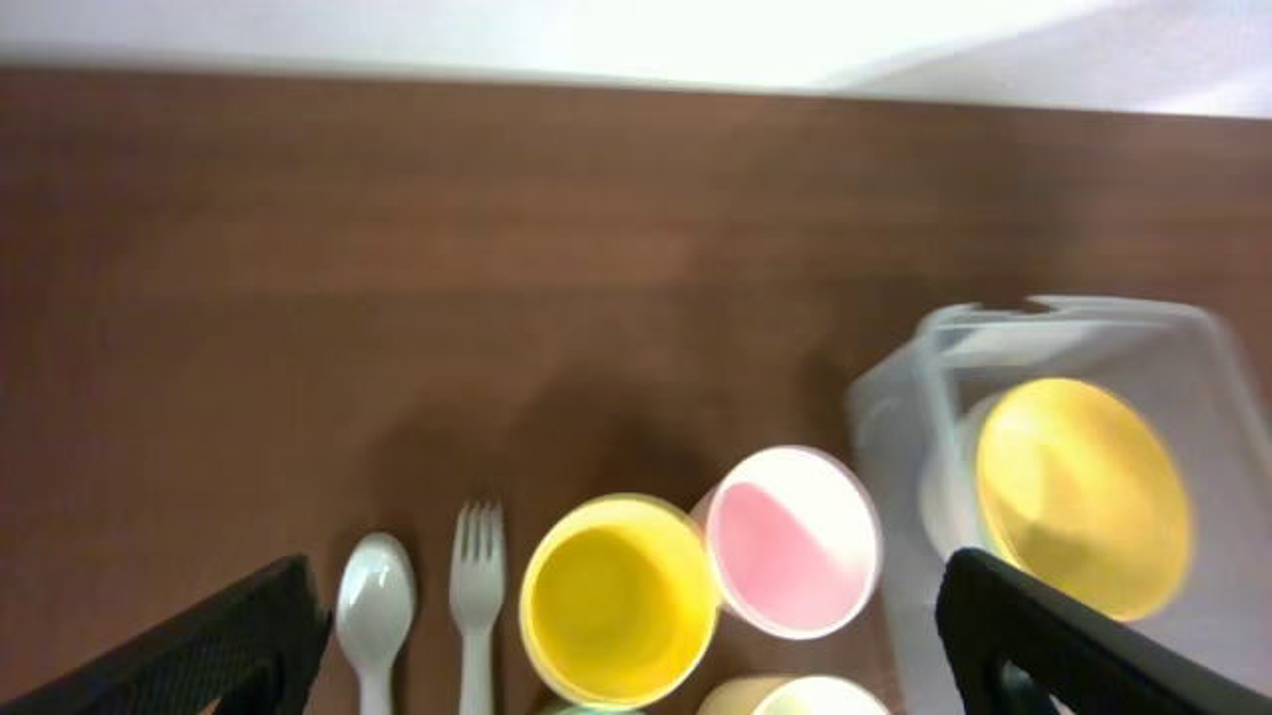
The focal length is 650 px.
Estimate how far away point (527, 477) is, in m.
0.339
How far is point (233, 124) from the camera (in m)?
0.371
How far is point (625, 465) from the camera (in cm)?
35.2
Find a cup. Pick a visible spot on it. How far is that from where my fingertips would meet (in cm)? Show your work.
Where the fingertips would meet: at (631, 587), depth: about 9.5 cm
Cup: at (788, 519), depth: about 30.8 cm
Ahead = object depth - fingertip depth = 30.8 - 9.5 = 21.3 cm
Right of the fingertips: about 7.2 cm
Down from the fingertips: about 4.3 cm
Distance = sqrt(ahead^2 + right^2 + down^2) = sqrt(21.3^2 + 7.2^2 + 4.3^2) = 22.9 cm
